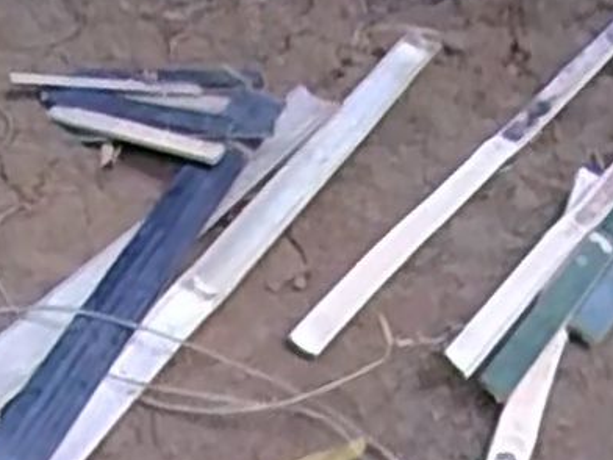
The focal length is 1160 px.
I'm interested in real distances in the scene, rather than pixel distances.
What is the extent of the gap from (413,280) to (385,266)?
0.03 metres

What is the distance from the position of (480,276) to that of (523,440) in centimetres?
20.0

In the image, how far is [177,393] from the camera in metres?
0.99

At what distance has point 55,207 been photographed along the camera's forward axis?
115.7cm

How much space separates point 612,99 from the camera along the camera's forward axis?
136.8 centimetres

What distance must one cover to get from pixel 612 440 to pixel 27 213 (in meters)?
0.58

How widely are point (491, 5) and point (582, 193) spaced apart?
16.32 inches

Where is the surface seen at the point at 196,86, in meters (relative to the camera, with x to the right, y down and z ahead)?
(-0.122, -0.158, 1.280)

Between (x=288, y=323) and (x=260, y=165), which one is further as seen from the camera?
(x=260, y=165)

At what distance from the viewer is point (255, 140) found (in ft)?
3.95

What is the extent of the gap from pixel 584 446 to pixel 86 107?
61.0 centimetres

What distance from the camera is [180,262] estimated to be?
1.08 m

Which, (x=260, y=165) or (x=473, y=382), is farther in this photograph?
(x=260, y=165)

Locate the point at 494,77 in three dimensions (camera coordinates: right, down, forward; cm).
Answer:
(21.9, -17.8, 138.9)

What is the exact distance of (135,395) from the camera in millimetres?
977

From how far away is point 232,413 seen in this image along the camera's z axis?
98.3 cm

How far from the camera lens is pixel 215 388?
1004 mm

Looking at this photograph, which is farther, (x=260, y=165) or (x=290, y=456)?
(x=260, y=165)

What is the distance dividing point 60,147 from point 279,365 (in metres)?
0.34

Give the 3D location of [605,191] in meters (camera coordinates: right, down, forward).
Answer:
(0.299, -0.039, 1.207)

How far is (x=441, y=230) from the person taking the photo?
1.18 m
